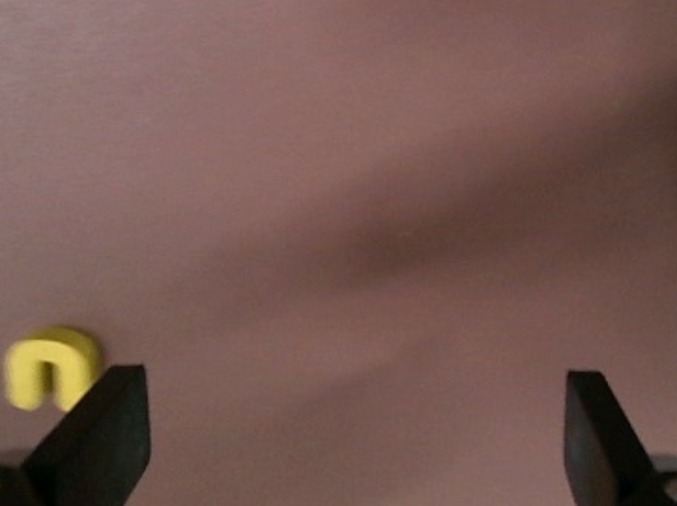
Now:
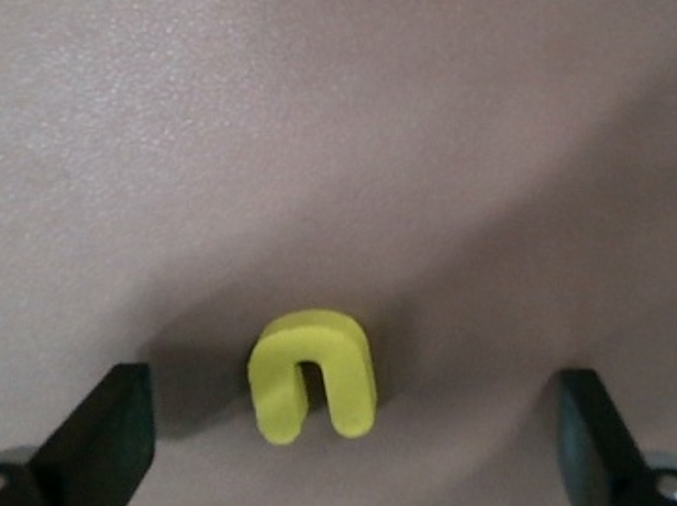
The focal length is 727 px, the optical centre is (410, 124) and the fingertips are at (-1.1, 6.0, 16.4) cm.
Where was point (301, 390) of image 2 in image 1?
[41, 380]
